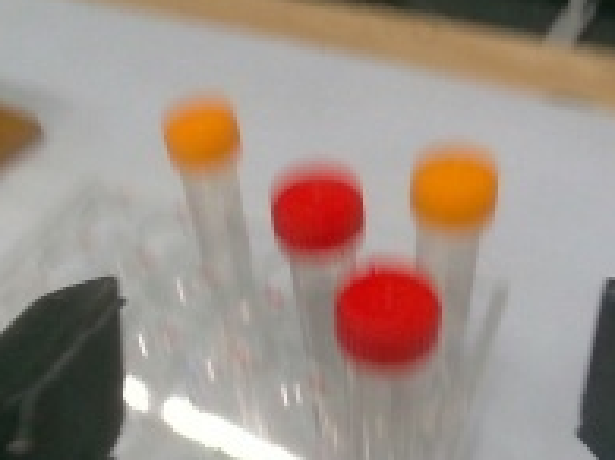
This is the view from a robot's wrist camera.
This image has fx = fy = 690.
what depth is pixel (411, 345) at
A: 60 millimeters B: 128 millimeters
B
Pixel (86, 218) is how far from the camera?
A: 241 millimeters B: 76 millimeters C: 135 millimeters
A
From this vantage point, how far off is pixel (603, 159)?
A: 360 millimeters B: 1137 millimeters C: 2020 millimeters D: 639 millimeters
A
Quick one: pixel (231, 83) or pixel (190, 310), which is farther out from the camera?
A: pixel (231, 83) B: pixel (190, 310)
A
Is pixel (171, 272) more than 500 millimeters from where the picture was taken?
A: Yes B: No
B
